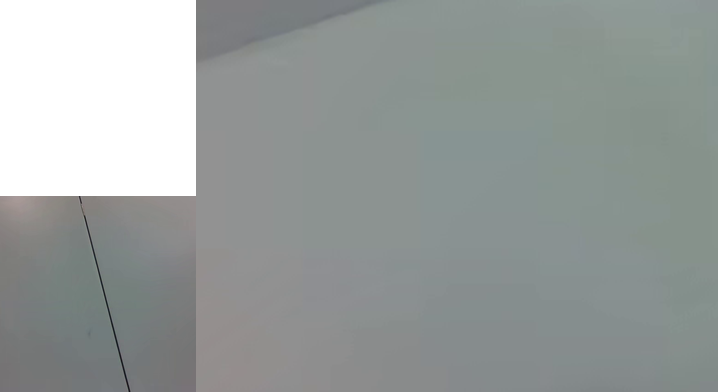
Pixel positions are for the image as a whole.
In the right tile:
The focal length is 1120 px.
1. Is it the case that the surface at (514, 65) lies farther from the camera than the surface at (233, 207)?
a: Yes b: No
a
2. What's the camera's distance to the surface at (321, 295)?
a: 48.2 centimetres b: 75.5 centimetres c: 118.2 centimetres d: 185.1 centimetres
a
3. Please report the distance between the lens and the surface at (513, 207).
a: 513.1 centimetres b: 53.8 centimetres c: 114.1 centimetres d: 241.9 centimetres
b
